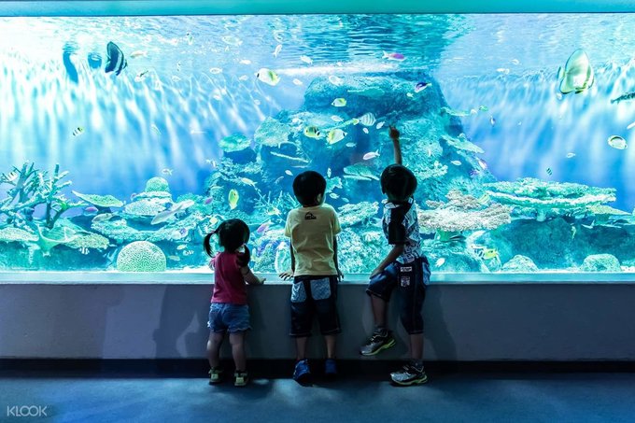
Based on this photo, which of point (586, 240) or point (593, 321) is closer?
point (593, 321)

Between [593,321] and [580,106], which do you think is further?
[580,106]

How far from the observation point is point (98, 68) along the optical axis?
13.8 feet

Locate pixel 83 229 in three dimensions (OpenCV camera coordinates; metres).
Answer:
(-2.29, 0.17, 4.20)

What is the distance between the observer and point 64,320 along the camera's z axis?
3.18 meters

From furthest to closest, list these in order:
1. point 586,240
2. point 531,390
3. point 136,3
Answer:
point 586,240 → point 136,3 → point 531,390

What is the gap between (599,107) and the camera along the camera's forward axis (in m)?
4.02

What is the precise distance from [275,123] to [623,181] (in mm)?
3433

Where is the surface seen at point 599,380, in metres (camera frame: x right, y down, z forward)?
(1.91, 1.14, 2.89)

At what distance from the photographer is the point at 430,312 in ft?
10.1

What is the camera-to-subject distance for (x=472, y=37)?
4145 mm

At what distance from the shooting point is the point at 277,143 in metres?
4.57

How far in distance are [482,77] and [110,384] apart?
4239 millimetres

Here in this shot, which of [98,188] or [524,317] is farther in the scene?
[98,188]

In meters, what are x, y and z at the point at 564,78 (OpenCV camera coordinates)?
(2.32, -1.24, 4.02)

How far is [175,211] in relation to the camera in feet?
14.2

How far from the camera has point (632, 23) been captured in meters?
3.65

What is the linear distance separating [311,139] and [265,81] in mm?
748

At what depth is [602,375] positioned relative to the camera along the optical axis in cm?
297

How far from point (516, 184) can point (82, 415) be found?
13.1 ft

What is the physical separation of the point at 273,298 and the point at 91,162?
2444 millimetres

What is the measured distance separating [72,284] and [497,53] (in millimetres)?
4327

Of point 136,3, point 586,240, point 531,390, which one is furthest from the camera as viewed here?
point 586,240
